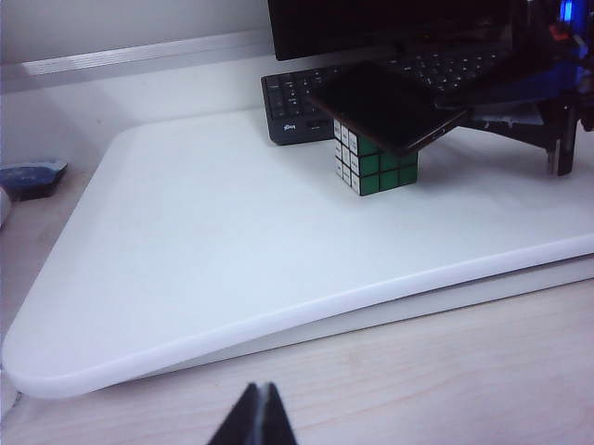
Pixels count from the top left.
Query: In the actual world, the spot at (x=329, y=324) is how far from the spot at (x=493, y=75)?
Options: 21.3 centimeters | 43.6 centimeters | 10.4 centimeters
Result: 21.3 centimeters
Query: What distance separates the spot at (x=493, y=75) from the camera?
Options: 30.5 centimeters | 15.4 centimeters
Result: 30.5 centimeters
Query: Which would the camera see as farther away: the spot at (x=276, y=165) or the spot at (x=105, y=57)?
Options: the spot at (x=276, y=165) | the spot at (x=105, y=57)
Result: the spot at (x=105, y=57)
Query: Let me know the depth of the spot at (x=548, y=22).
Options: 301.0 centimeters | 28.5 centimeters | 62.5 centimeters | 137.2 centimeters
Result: 28.5 centimeters
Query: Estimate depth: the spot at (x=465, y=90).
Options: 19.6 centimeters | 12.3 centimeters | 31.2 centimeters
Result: 31.2 centimeters
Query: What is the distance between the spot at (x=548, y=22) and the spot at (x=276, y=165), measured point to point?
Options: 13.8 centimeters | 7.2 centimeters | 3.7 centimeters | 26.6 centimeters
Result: 26.6 centimeters
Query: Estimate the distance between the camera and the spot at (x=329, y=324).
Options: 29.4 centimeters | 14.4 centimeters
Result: 29.4 centimeters
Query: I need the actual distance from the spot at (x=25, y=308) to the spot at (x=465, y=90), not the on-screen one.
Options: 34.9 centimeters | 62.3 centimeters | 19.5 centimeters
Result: 34.9 centimeters
